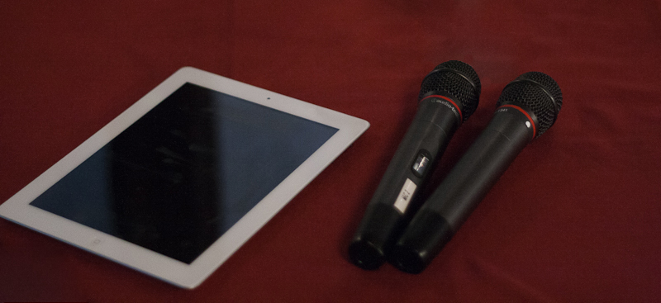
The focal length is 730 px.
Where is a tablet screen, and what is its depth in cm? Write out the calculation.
Pixel: (186, 170)
Edges: (32, 205), (335, 128)
Apparent size = sqrt((335 - 32)**2 + (205 - 128)**2) = 313 px
Real size ~ 24.0 cm
Distance = focal length * real size / apparent size = 730 * 24.0 / 313 = 56.0 cm
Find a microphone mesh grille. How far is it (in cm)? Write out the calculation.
Pixel: (534, 97)
Edges: (512, 82), (558, 112)
Apparent size = sqrt((558 - 512)**2 + (112 - 82)**2) = 55 px
Real size ~ 4.2 cm
Distance = focal length * real size / apparent size = 730 * 4.2 / 55 = 55.7 cm
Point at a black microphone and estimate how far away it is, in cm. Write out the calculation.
Pixel: (415, 158)
Edges: (359, 266), (464, 63)
Apparent size = sqrt((464 - 359)**2 + (266 - 63)**2) = 229 px
Real size ~ 16.9 cm
Distance = focal length * real size / apparent size = 730 * 16.9 / 229 = 53.9 cm
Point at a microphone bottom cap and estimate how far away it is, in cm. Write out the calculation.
Pixel: (420, 242)
Edges: (397, 267), (443, 217)
Apparent size = sqrt((443 - 397)**2 + (267 - 217)**2) = 68 px
Real size ~ 4.6 cm
Distance = focal length * real size / apparent size = 730 * 4.6 / 68 = 49.4 cm
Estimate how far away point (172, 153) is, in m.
0.579
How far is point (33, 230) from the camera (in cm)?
54.6
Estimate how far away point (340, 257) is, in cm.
52.8
